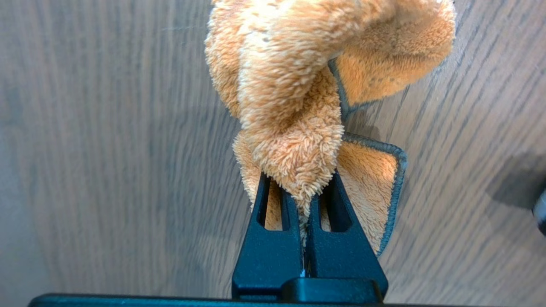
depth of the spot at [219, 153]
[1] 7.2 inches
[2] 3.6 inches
1

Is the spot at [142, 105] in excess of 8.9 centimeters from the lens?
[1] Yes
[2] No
1

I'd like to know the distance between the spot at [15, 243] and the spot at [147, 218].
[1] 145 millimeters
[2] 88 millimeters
1

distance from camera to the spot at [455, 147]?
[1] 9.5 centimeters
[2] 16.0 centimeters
2

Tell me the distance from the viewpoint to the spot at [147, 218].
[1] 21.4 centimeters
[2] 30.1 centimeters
1

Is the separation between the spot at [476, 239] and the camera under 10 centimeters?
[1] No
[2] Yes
1

